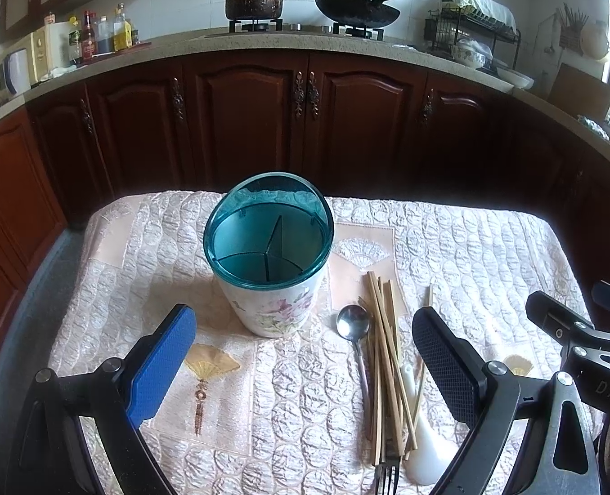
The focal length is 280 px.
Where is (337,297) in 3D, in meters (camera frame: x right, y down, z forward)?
(0.040, 0.063, 0.344)

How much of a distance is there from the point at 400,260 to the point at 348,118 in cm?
63.4

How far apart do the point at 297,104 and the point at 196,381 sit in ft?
2.657

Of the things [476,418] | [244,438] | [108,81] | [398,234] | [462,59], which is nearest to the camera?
[476,418]

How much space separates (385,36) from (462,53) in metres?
0.429

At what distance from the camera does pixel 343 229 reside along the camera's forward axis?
0.389 m

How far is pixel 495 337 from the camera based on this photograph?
0.976 ft

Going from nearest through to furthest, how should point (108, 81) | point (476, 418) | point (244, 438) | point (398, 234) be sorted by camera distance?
point (476, 418)
point (244, 438)
point (398, 234)
point (108, 81)

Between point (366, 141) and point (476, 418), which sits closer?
point (476, 418)

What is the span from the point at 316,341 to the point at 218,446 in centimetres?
15.8

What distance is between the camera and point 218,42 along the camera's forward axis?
0.612 meters

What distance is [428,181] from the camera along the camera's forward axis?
40.09 inches

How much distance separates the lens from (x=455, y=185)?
1.033m

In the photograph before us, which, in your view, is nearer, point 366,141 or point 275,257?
point 275,257

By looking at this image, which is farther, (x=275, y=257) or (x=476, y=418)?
(x=275, y=257)

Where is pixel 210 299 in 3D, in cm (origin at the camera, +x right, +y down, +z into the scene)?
(-11.6, 6.5, 32.4)

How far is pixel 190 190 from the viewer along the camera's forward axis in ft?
3.234

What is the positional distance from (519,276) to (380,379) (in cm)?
32.0

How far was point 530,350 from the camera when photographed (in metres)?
0.277

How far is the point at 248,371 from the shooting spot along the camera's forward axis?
26.6cm

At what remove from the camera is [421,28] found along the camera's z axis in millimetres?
988

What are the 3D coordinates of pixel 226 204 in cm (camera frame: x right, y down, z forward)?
(-7.8, -4.3, 26.9)

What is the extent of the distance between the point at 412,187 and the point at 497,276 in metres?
0.735
